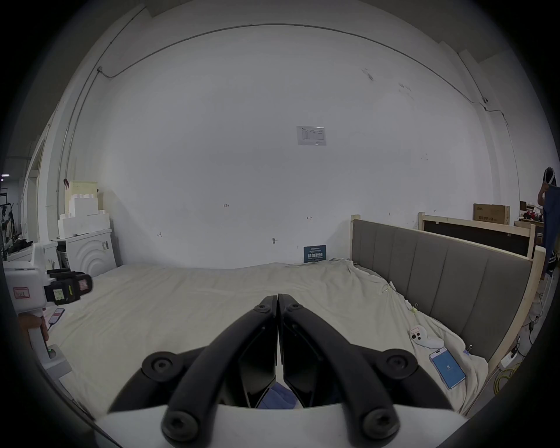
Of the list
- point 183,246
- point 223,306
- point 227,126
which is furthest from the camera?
point 183,246

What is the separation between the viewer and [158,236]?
116.6 centimetres

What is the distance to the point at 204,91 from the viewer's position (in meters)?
1.047

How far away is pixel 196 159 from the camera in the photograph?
1.124m

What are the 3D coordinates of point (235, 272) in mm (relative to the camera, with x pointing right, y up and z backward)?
(-306, -324, -1067)

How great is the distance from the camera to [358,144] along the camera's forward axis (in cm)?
117.2

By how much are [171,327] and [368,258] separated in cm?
104.8

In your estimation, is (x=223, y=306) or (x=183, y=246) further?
(x=183, y=246)

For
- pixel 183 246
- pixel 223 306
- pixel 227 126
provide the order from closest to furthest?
pixel 223 306, pixel 227 126, pixel 183 246

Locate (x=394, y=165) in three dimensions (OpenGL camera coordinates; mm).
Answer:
(1023, 527, -1203)

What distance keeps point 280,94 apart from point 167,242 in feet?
5.071

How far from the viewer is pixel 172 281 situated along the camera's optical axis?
0.870 meters

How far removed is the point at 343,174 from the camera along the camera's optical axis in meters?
1.194

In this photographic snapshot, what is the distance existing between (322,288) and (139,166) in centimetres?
173.9

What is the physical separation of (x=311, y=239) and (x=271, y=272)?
15.71 inches

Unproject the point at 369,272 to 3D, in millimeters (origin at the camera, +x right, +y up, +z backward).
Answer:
(486, -262, -797)

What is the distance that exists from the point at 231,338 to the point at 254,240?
1.167m

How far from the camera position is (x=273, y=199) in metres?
1.189

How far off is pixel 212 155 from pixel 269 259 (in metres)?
0.911

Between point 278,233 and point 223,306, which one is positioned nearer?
point 223,306

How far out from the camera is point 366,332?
0.418 meters

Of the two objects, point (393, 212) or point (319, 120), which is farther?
point (393, 212)

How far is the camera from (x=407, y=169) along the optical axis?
3.974 feet
